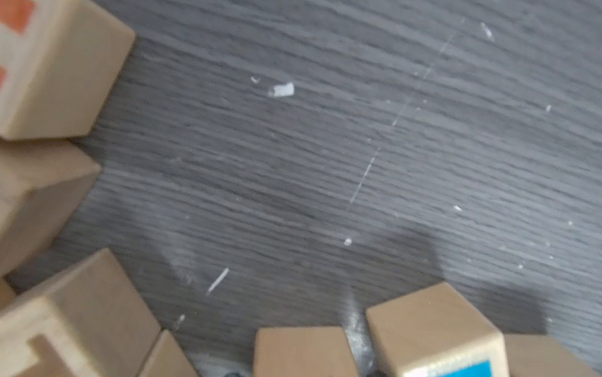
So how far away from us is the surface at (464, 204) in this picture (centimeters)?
10.5 cm
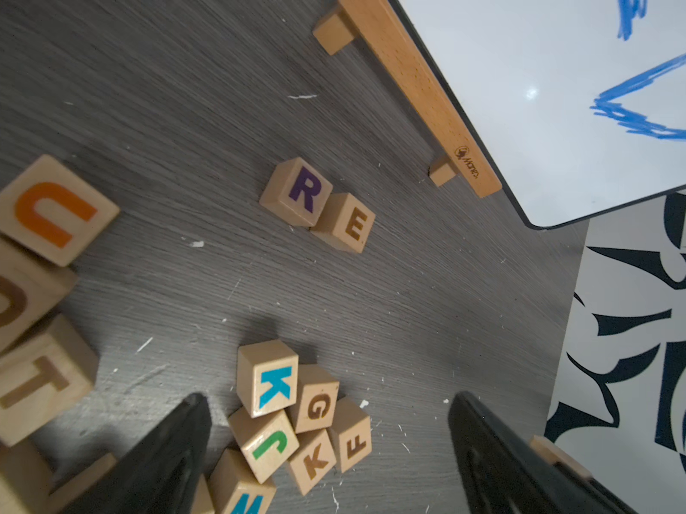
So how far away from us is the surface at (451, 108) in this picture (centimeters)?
20.8 cm
